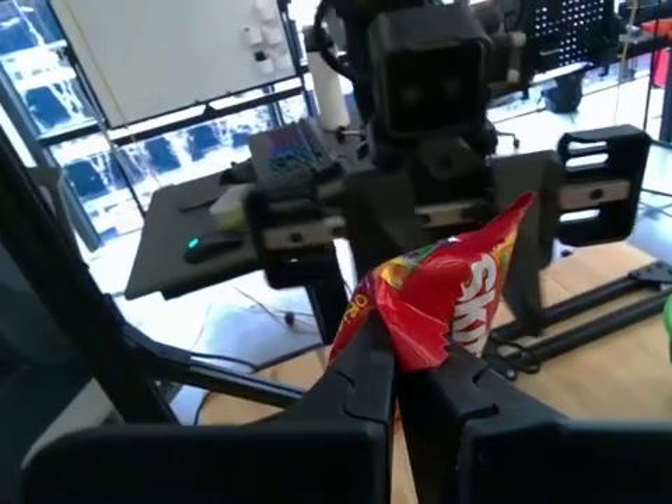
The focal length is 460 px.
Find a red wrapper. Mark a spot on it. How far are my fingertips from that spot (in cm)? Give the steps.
Where the fingertips would meet: pixel (399, 329), depth ≈ 10.9 cm
Red wrapper: pixel (433, 289), depth ≈ 9.7 cm
Forward = object depth - fingertip depth = 9.7 - 10.9 = -1.2 cm
Right of the fingertips ≈ 0.6 cm
Down from the fingertips ≈ -1.1 cm
Straight-line distance = √(forward² + right² + down²) = √((-1.2)² + 0.6² + (-1.1)²) = 1.7 cm
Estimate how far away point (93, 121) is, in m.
3.11
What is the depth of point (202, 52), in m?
2.64
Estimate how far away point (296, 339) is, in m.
2.12
